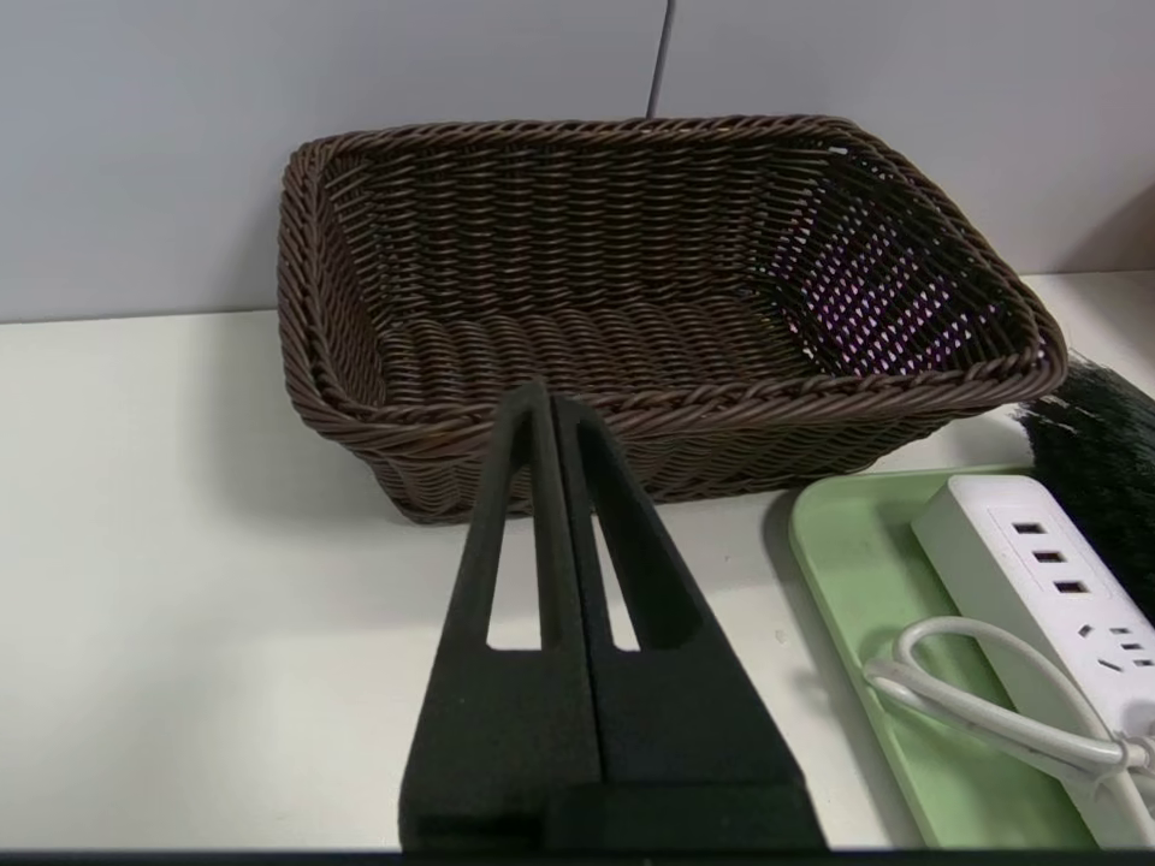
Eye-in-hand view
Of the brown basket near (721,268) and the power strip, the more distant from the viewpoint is the brown basket.
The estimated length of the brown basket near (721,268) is 29.7 cm.
